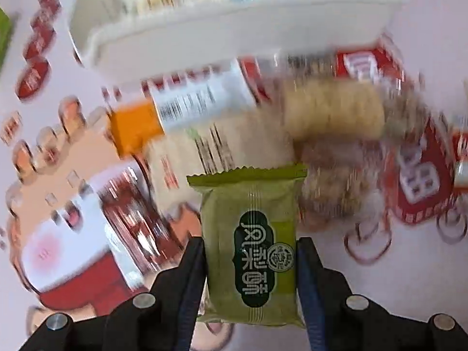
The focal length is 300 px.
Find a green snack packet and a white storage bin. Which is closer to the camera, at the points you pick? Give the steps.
Green snack packet: pixel (248, 207), depth ≈ 11.4 cm
White storage bin: pixel (128, 46), depth ≈ 21.5 cm
Comparison: 11.4 < 21.5
Answer: green snack packet
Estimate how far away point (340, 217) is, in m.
0.215
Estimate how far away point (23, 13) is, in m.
0.341
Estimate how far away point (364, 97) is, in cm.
22.9
